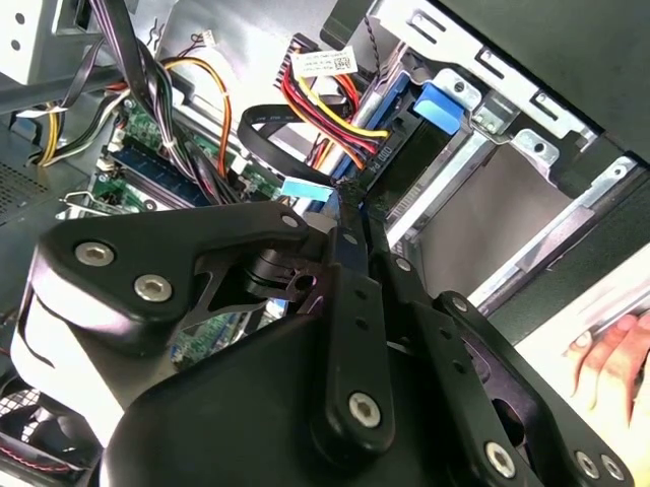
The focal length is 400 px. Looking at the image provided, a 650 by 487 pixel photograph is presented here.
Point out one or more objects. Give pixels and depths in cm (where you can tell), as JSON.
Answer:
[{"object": "black flat cable", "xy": [274, 127]}, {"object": "light-blue connector", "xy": [305, 188], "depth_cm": 14.8}]

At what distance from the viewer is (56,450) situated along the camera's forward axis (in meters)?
0.305

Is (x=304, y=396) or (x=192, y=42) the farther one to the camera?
(x=192, y=42)

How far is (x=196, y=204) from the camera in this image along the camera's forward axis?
0.990 feet

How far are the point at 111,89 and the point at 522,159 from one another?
0.267 meters

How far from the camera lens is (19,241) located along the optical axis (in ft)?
0.973

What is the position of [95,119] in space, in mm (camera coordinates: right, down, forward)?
(-174, -94, 305)

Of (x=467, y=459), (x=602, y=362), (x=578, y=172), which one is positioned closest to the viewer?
(x=467, y=459)

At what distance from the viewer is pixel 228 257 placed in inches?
3.76

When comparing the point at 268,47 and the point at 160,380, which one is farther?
the point at 268,47

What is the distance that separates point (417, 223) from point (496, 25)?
22.0 centimetres

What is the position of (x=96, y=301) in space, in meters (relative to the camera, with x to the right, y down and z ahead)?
(-0.036, 0.010, 0.064)

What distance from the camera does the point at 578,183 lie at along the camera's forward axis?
133 mm

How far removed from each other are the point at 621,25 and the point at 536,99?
0.026 m

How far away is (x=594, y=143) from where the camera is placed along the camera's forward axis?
0.419ft

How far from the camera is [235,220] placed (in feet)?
0.324

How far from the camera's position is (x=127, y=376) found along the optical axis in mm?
65
